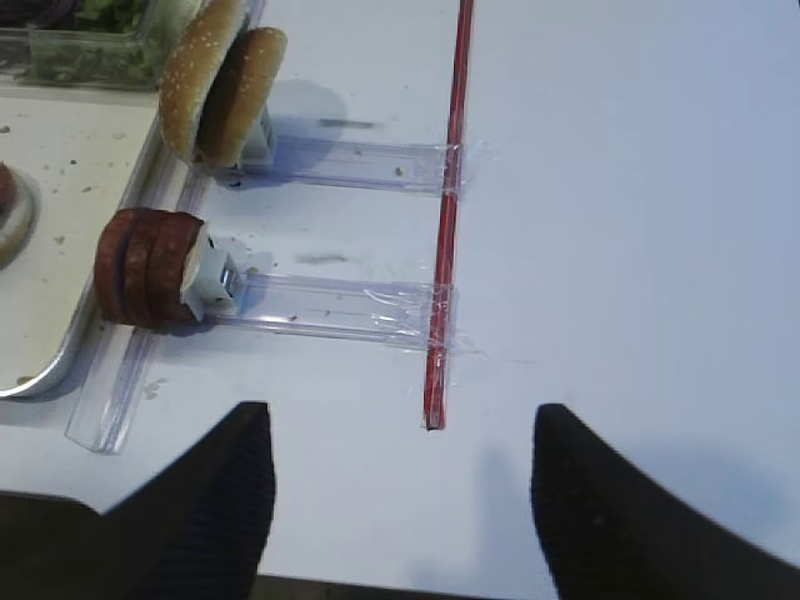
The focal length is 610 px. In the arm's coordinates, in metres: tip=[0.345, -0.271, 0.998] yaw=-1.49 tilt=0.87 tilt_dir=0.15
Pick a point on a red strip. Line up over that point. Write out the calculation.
Red strip: pixel (445, 250)
Going straight down, the gripper lands at: (431, 543)
Gap right in the picture ~ 0.012 m
Gap up in the picture ~ 0.167 m
Picture right, in the arm's axes = (cos(yaw), sin(yaw)) = (cos(-1.49), sin(-1.49)) = (0.081, -0.997)
Picture up, in the arm's axes = (-sin(yaw), cos(yaw)) = (0.997, 0.081)
Move = gap right * picture right + gap up * picture up = 0.012 * (0.081, -0.997) + 0.167 * (0.997, 0.081) = (0.167, 0.002) m
New position = tip + move = (0.345, -0.271) + (0.167, 0.002) = (0.512, -0.269) m
Distance to move = sqrt(0.167**2 + 0.002**2) = 0.167 m
Lined up before the move (within 0.02 m)? 0.167 >= 0.02, so no
